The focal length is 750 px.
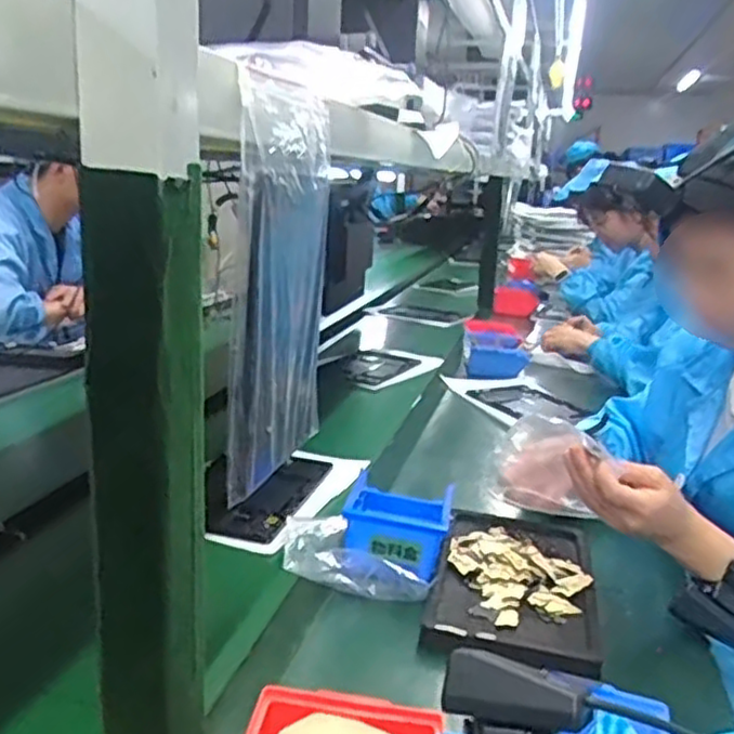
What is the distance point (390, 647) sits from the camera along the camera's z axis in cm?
63.8

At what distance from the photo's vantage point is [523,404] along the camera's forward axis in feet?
4.35

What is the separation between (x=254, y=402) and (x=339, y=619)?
0.25m

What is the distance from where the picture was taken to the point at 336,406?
54.20 inches

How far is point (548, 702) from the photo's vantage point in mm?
356

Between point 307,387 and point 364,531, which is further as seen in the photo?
point 364,531

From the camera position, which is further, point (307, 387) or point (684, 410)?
point (684, 410)

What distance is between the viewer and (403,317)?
6.766 feet

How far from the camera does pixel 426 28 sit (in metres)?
1.77

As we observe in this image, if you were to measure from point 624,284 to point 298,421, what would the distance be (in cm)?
149.0

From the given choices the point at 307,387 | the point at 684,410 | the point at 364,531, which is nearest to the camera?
the point at 307,387

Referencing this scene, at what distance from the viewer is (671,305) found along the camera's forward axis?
2.778ft

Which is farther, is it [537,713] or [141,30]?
[537,713]

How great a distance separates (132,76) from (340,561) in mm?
511

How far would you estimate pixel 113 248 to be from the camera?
1.114ft

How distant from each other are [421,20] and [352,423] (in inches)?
39.49

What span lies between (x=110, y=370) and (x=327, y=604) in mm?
420

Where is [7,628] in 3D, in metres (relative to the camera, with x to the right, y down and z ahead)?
(-0.428, 0.311, 0.888)

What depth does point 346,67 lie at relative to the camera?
0.71 metres

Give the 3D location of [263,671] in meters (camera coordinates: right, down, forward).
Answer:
(-0.084, 0.247, 0.604)

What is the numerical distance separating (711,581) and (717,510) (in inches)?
6.37

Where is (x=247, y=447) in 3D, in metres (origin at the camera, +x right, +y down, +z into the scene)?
(-0.087, 0.059, 0.542)

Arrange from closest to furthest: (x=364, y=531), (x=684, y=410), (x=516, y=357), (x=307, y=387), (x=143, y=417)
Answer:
(x=143, y=417) < (x=307, y=387) < (x=364, y=531) < (x=684, y=410) < (x=516, y=357)
